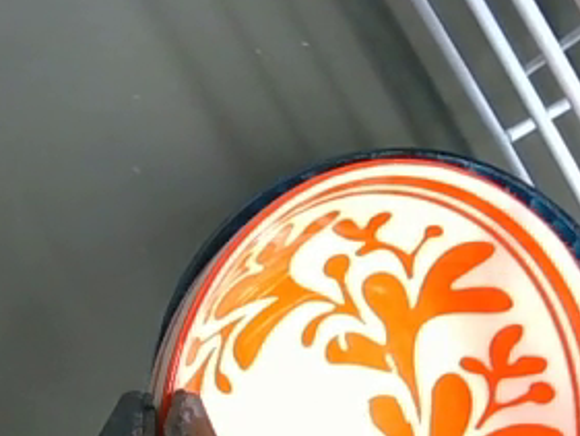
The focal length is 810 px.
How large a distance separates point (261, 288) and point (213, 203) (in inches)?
3.07

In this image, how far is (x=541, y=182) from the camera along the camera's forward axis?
264 millimetres

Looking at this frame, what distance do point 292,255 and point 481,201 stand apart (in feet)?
0.138

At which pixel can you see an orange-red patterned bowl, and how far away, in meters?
[415, 370], 0.194 meters

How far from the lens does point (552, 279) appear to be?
188 millimetres

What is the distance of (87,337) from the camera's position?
23.9cm

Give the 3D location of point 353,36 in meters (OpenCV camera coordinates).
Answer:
(0.019, -0.056, 0.264)

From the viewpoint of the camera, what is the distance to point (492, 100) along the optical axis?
26.3cm

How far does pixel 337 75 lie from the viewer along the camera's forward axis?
10.31 inches

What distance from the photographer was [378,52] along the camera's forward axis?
0.265 m

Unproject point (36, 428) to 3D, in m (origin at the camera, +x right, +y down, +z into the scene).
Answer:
(-0.077, 0.064, 0.233)

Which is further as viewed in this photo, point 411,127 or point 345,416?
point 411,127

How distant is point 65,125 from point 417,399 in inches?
5.25

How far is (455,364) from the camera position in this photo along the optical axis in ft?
0.635

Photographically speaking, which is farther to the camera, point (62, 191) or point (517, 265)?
point (62, 191)

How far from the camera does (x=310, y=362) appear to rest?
185 mm

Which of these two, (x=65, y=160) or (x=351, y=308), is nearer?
(x=351, y=308)

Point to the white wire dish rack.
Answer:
(560, 11)

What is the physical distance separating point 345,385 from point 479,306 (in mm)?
35
